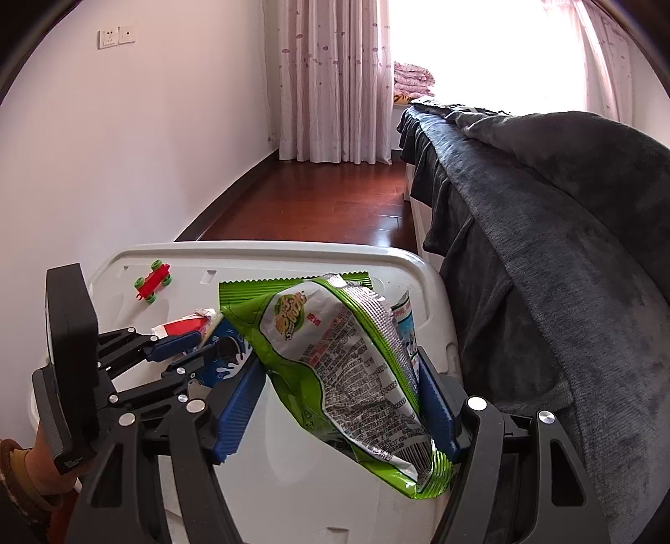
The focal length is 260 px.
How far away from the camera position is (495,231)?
0.209m

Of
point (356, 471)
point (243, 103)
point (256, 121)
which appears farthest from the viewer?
point (256, 121)

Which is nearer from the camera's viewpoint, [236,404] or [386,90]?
[236,404]

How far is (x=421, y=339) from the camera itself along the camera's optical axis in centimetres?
26.1

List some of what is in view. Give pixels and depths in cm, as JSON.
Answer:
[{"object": "red toy car", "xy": [153, 285], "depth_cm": 31.7}, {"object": "lid", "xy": [268, 260], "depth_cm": 36.8}, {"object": "bed", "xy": [545, 251], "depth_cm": 15.6}, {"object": "floor", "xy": [327, 205], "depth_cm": 125.7}]

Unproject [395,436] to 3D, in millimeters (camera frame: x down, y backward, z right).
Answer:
(55, -83, 22)

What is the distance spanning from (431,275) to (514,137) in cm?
24.2

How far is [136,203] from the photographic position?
2.160ft

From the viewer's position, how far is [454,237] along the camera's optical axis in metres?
0.319

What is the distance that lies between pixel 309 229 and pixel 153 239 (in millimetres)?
667

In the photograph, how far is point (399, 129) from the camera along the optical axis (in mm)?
1010

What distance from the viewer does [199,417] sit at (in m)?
0.064

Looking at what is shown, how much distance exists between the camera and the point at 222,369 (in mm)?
215

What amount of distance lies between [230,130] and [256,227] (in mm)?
623

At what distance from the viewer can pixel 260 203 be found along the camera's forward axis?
4.316 ft

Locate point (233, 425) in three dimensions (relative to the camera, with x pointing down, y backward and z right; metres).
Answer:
(0.046, -0.074, -0.035)

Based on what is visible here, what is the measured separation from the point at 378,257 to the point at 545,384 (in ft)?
0.906

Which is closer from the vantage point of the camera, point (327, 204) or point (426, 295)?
point (426, 295)
